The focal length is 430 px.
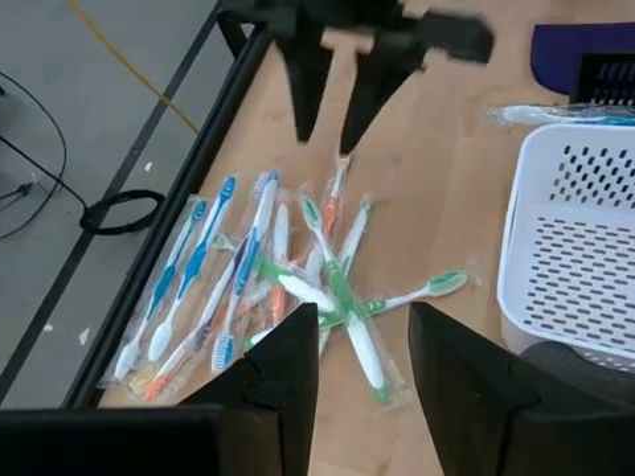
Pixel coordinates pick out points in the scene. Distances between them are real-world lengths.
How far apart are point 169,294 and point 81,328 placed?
1.27 m

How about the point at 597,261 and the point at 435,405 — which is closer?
the point at 435,405

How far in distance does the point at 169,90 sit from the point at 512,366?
6.915ft

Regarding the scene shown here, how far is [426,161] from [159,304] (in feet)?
0.90

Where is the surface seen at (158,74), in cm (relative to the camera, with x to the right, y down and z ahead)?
(-75.1, -77.0, 202.1)

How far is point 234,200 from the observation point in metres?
0.43

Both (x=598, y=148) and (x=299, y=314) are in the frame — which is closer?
(x=299, y=314)

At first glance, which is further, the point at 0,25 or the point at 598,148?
the point at 0,25

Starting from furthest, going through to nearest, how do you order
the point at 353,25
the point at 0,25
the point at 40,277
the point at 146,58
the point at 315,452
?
the point at 0,25
the point at 146,58
the point at 40,277
the point at 315,452
the point at 353,25

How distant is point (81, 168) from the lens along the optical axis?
184.8cm

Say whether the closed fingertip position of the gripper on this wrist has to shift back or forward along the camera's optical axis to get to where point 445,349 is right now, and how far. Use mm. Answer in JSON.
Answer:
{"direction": "back", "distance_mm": 28}

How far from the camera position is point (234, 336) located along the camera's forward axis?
0.36 m

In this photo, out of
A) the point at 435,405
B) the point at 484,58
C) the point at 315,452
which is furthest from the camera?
the point at 315,452

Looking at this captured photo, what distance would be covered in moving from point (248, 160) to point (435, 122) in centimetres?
19.5

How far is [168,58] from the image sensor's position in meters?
2.06

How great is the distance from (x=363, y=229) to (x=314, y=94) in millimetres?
123

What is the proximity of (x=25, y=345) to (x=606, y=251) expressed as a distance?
1720 millimetres

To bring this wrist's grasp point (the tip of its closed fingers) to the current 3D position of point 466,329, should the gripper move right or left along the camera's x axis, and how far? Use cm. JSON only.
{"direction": "right", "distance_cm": 2.0}

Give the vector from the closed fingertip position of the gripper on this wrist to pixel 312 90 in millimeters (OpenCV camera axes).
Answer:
(-14, -125, 197)

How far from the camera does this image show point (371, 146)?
42.2cm

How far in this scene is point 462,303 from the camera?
32.5cm

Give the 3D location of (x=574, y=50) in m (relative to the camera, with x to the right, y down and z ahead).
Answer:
(0.247, -0.180, 0.407)

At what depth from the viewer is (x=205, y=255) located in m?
0.40

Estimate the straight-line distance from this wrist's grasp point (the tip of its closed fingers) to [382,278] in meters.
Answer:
0.25

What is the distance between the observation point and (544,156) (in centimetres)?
29.7

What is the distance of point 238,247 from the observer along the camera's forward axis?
377mm

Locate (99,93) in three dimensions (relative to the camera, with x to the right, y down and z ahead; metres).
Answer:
(-1.058, -0.705, 2.084)
